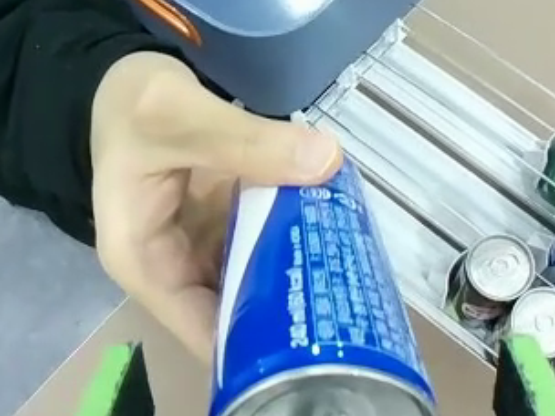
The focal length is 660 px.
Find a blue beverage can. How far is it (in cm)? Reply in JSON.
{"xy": [322, 343], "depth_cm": 12.3}
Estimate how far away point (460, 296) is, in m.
0.507
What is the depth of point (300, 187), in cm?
18.9
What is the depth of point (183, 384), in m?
0.556
